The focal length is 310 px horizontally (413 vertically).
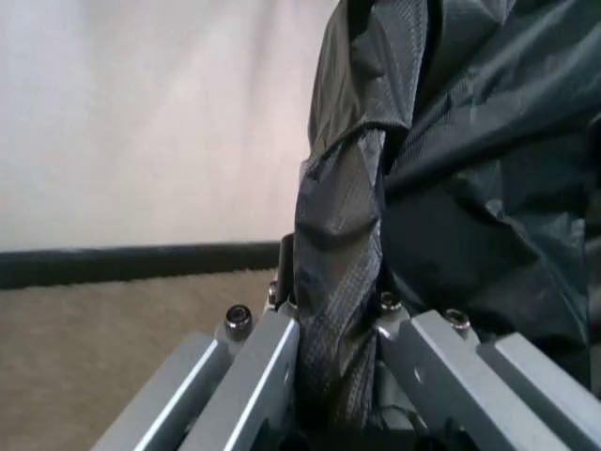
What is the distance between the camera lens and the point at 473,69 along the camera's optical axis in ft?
0.41

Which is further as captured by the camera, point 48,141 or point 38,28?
point 48,141

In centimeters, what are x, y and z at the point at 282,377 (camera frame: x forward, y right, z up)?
(8.1, -0.4, -3.0)

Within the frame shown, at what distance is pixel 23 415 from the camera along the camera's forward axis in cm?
33.4

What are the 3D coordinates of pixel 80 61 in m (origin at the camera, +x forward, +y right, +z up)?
(0.280, -0.204, 0.117)

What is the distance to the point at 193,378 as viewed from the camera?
0.07 m

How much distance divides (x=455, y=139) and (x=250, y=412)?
0.12m

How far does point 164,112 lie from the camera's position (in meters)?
0.34

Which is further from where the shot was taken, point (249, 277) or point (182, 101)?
point (249, 277)

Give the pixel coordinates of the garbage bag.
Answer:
(470,188)

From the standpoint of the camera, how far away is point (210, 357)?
0.08 m

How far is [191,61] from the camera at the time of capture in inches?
12.53

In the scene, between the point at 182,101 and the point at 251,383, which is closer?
the point at 251,383

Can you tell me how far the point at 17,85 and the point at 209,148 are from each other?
185 mm

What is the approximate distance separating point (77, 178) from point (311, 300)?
365 mm

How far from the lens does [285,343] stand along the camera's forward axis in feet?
0.27

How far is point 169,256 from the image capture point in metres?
0.47

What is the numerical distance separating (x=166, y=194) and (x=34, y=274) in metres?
0.19
